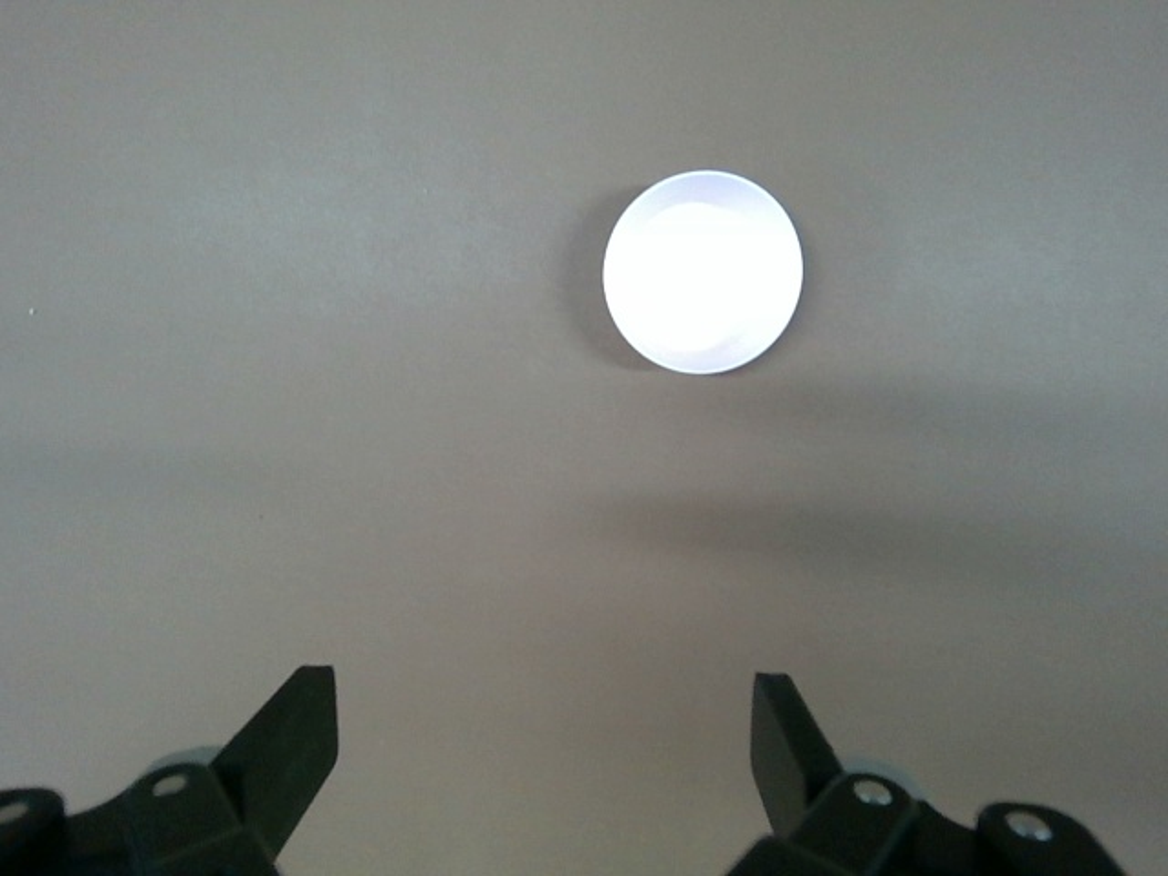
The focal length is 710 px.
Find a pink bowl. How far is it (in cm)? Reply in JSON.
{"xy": [703, 272], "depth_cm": 46.4}
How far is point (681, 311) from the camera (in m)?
0.468
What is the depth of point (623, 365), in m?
0.479
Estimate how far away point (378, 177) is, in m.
0.460
